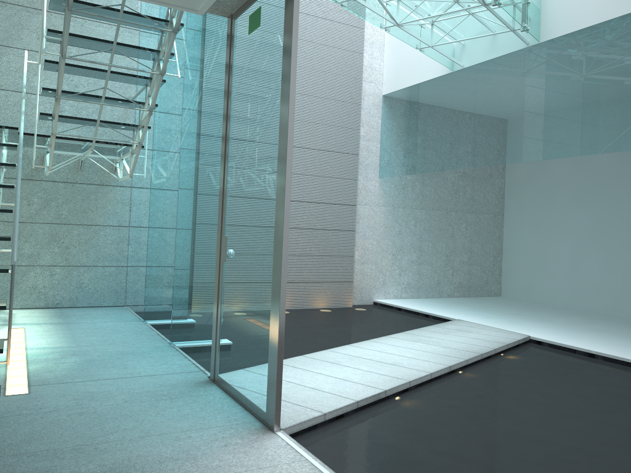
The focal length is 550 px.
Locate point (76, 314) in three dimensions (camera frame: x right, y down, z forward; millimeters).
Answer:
(-2169, 878, 4948)

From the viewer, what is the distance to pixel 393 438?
8.03ft

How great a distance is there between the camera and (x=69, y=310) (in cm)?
513

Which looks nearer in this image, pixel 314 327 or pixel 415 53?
pixel 314 327

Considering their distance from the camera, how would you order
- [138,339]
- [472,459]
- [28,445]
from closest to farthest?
[28,445] < [472,459] < [138,339]

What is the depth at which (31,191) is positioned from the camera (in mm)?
5132

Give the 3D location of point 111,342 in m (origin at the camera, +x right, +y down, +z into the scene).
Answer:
(-1.45, 0.88, 3.87)

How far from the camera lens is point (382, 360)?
367 cm

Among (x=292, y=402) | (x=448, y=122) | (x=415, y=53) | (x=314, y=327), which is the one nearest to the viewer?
(x=292, y=402)

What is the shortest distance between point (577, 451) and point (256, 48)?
7.78 feet

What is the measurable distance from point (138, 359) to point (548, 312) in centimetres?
500

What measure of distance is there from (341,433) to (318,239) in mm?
4006

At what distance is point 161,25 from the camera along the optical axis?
3527 mm

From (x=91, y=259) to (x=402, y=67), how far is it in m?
4.21

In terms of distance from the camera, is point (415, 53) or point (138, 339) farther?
point (415, 53)

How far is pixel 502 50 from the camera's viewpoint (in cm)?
533

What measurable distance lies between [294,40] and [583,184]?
5890 millimetres

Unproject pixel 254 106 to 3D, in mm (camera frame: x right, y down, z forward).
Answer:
(-303, -547, 2695)

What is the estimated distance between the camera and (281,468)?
6.41ft

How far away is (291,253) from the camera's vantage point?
6.25 meters

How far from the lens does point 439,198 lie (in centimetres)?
755

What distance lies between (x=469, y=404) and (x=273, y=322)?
1.33 meters

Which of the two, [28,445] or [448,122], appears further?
[448,122]
